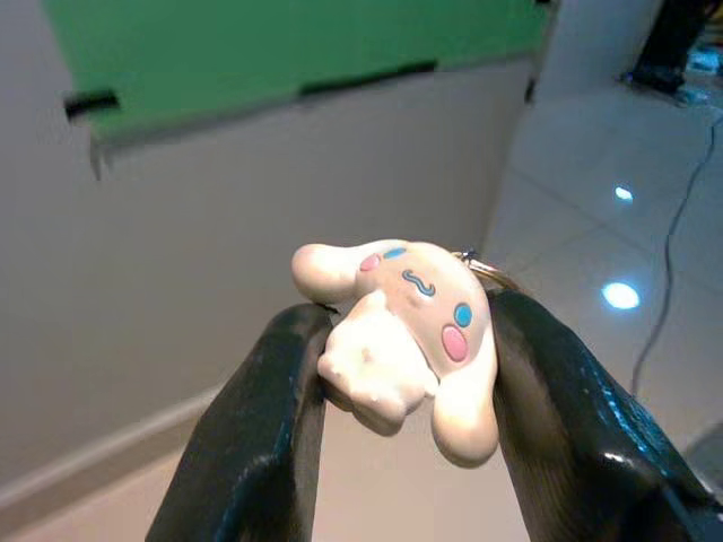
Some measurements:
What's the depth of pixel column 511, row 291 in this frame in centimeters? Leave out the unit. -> 9.7
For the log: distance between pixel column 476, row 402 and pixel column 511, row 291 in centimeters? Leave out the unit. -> 2.7
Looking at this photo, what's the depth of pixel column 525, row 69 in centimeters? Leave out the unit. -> 69.6
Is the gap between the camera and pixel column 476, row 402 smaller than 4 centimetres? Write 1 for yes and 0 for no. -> 0
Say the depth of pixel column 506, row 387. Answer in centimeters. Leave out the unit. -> 8.3
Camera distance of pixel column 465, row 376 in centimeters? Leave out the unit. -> 8.1
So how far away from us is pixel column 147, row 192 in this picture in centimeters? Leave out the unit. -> 47.1
